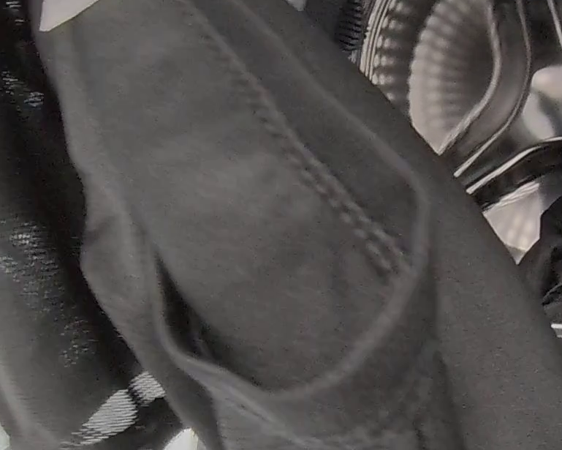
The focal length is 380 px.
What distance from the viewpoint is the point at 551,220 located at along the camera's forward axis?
335 millimetres

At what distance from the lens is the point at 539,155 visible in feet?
1.286

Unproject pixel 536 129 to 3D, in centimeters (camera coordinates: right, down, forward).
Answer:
(27.6, -12.3, 38.6)

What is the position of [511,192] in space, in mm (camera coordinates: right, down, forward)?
(278, -55, 433)

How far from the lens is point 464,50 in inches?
16.86

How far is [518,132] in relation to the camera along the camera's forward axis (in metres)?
0.403

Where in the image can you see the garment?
(290, 279)

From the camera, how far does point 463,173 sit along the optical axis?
470 millimetres

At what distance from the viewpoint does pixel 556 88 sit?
0.357 m

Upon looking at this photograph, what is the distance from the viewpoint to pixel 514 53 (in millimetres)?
381

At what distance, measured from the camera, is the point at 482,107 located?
42.7cm
